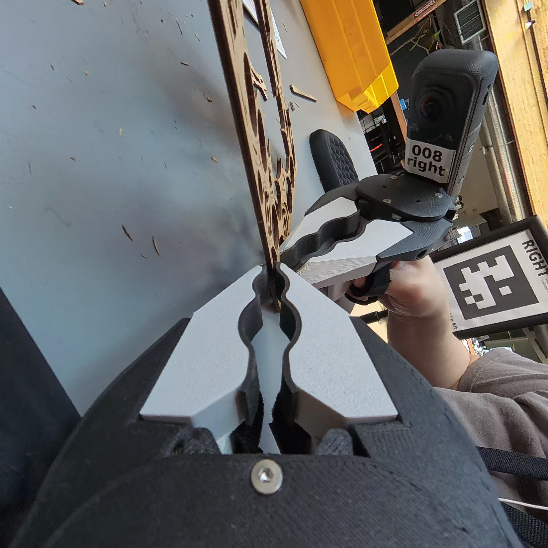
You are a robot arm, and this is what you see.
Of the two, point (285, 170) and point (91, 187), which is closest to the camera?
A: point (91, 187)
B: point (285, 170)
A: point (91, 187)
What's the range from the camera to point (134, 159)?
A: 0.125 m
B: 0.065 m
A: 0.125 m
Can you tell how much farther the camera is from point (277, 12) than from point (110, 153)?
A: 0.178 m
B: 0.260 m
B: 0.260 m
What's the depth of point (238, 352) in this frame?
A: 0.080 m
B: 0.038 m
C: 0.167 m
A: 0.080 m
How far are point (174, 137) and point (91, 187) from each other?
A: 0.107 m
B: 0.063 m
B: 0.063 m
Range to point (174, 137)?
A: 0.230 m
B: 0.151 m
B: 0.151 m
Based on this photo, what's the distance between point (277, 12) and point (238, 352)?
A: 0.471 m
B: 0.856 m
A: 0.471 m
